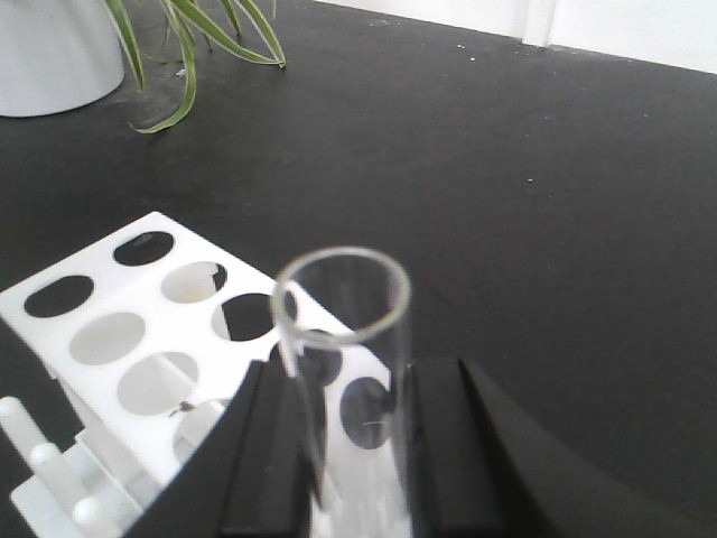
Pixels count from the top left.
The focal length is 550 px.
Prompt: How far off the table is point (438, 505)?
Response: It's 16.2cm up.

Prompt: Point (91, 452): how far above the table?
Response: It's 2.7cm up.

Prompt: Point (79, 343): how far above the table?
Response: It's 9.6cm up.

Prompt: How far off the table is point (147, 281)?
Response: Its height is 9.6cm.

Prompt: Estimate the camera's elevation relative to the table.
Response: It's 24.1cm up.

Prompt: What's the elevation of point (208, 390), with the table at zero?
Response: It's 9.7cm up.

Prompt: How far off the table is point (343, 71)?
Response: It's 0.0cm up.

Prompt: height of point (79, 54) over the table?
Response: It's 6.8cm up.

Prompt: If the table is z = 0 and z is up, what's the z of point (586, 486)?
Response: It's 17.1cm up.

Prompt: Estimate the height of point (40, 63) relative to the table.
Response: It's 6.6cm up.

